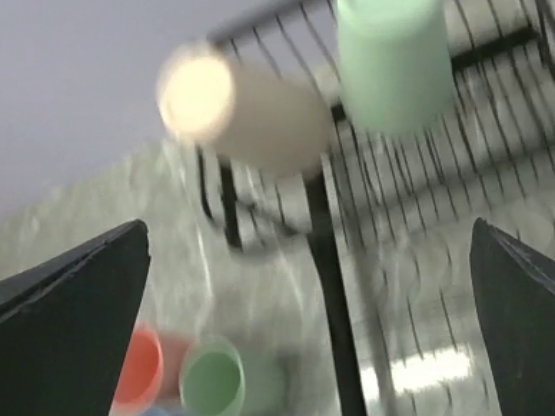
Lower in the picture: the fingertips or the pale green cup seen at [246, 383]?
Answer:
the pale green cup seen at [246, 383]
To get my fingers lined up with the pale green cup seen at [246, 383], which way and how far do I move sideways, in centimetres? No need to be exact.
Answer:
7 centimetres left
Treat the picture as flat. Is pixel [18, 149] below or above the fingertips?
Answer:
above
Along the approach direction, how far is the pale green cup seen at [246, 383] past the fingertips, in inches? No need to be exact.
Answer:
4 inches
